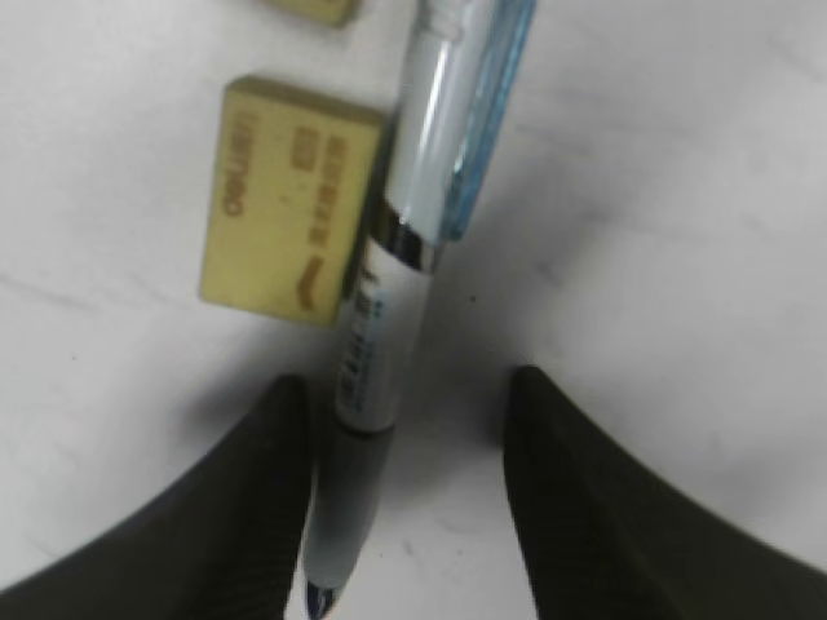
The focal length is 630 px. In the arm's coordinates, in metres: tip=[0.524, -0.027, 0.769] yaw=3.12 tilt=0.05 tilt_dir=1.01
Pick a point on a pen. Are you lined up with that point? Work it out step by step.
Pen: at (467, 45)
Where the gripper would land: (410, 419)
Offset right in the picture: about 0.008 m
Offset up in the picture: about 0.068 m
Picture right, in the arm's axes = (cos(yaw), sin(yaw)) = (cos(3.12), sin(3.12)) = (-1.000, 0.022)
Picture up, in the arm's axes = (-sin(yaw), cos(yaw)) = (-0.022, -1.000)
Move = offset right * picture right + offset up * picture up = 0.008 * (-1.000, 0.022) + 0.068 * (-0.022, -1.000) = (-0.009, -0.068) m
New position = tip + move = (0.524, -0.027) + (-0.009, -0.068) = (0.515, -0.095) m
Distance to move = sqrt((-0.009)^2 + (-0.068)^2) = 0.069 m
Lined up (within 0.02 m)? 0.069 >= 0.02, so no
